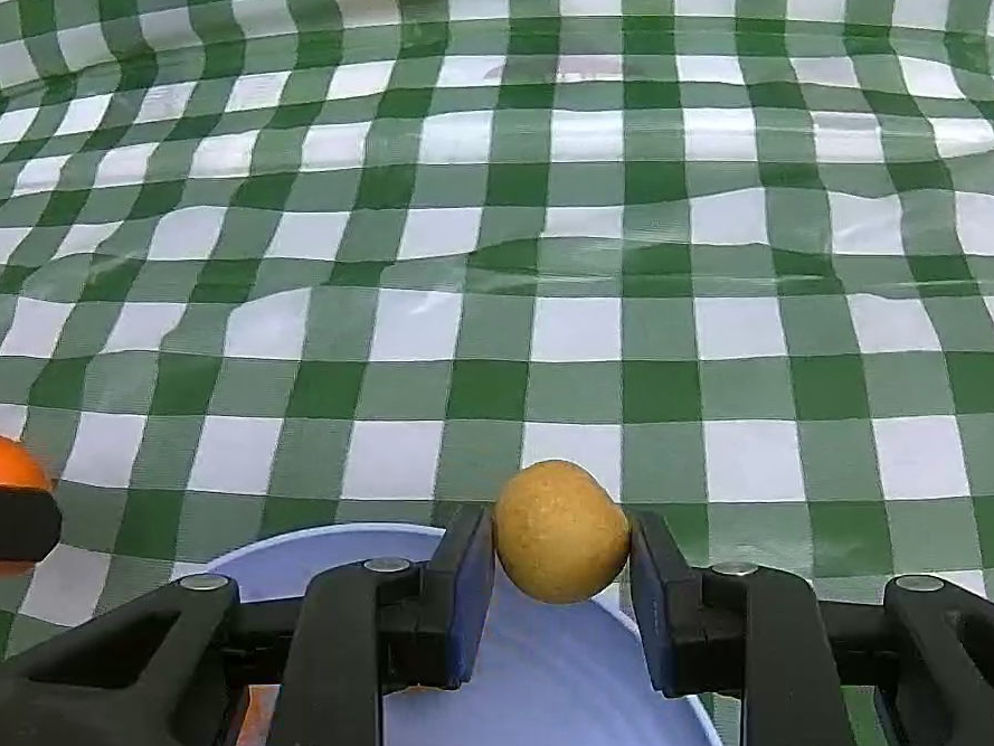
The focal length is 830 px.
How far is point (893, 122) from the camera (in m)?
0.366
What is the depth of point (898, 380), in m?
0.280
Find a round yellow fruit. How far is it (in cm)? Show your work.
Location: (562, 530)
Opposite edges: (510, 477), (603, 589)
Span in pixels = √((603 − 510)² + (589 − 477)²) = 146 px
Actual span ≈ 2.3 cm
Depth = focal length × actual span / span in pixels = 830 × 2.3 / 146 = 13.1 cm
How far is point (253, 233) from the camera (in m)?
0.345
